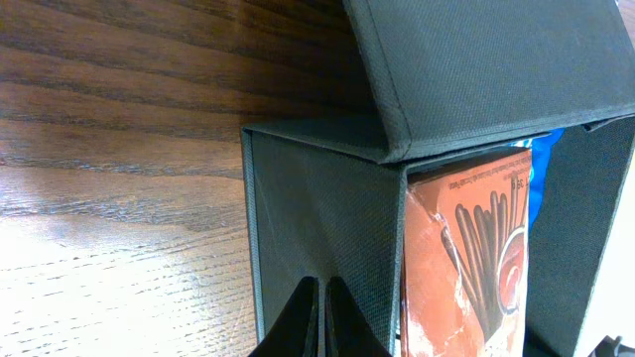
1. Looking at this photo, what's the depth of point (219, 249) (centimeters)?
13.5
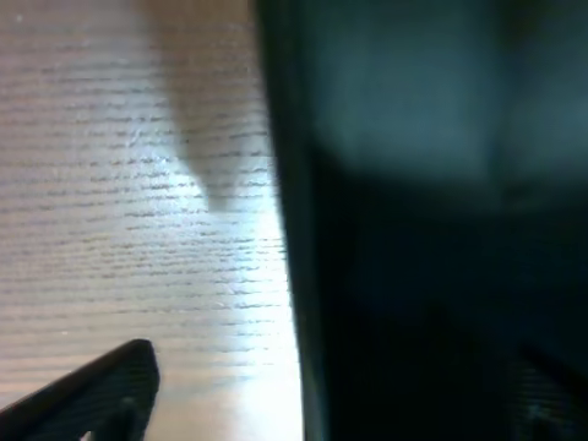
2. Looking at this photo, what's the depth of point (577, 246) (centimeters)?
12.3
